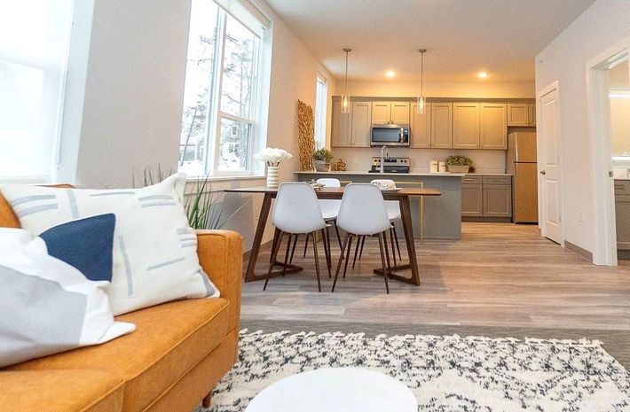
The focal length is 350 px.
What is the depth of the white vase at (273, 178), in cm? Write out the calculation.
Edge pixels: (272, 166), (272, 188)
Real span ~ 21.2 cm
Span in pixels = 188 - 166 = 22 px
Depth = focal length * real span / span in pixels = 350 * 21.2 / 22 = 337.3 cm
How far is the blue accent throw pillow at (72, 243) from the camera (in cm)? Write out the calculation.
Edge pixels: (38, 236), (114, 236)
Real span ~ 20.2 cm
Span in pixels = 114 - 38 = 76 px
Depth = focal length * real span / span in pixels = 350 * 20.2 / 76 = 93.0 cm
